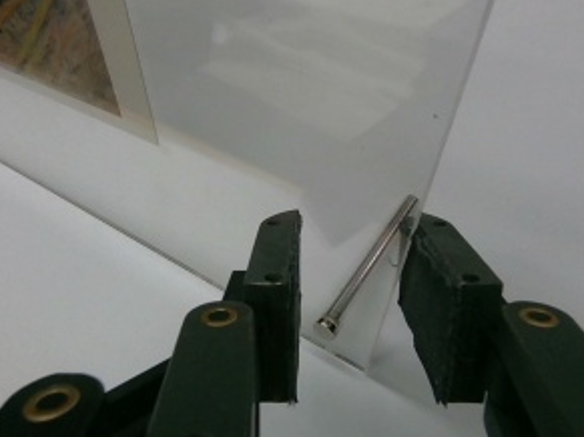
### Estimate the distance from the camera to the surface at (534, 21).
About 22.6 centimetres.

### Of the surface at (520, 245) and the surface at (492, 67), which one is farther from the camera?
The surface at (492, 67).

### dist the surface at (438, 13) to the surface at (448, 353)?
About 21.5 centimetres.

